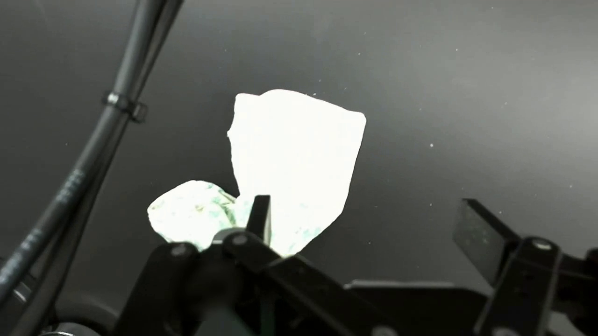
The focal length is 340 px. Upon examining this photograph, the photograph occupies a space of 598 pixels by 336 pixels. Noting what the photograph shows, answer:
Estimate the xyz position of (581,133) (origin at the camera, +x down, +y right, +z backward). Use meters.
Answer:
(-0.034, 0.261, -0.319)

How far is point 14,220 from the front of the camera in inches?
13.80

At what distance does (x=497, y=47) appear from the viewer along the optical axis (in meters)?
0.300

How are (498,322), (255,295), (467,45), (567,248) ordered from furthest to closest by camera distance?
(567,248), (467,45), (255,295), (498,322)

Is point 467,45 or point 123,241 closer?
point 467,45

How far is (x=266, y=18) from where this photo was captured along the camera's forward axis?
0.297m

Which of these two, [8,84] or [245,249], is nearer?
[245,249]

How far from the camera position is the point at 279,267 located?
0.307 feet

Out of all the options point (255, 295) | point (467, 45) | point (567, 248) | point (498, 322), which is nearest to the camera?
point (498, 322)

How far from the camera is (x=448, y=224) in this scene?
13.50 inches

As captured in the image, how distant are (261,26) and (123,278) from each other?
11.59 inches

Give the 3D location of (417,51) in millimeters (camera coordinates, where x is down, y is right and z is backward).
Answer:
(-104, 103, -301)

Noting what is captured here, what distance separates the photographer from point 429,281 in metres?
0.358

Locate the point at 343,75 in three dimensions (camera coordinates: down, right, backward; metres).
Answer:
(-0.084, 0.038, -0.308)

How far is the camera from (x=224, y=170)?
33.2 cm

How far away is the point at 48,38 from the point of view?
0.304 metres

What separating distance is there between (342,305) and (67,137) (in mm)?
345

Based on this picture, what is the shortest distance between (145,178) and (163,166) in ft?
0.073

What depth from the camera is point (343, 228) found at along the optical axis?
0.344 meters

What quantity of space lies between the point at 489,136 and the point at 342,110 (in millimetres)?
141

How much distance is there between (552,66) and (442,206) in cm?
15.7

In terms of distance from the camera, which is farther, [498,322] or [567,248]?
[567,248]

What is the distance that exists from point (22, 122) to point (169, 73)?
5.94 inches
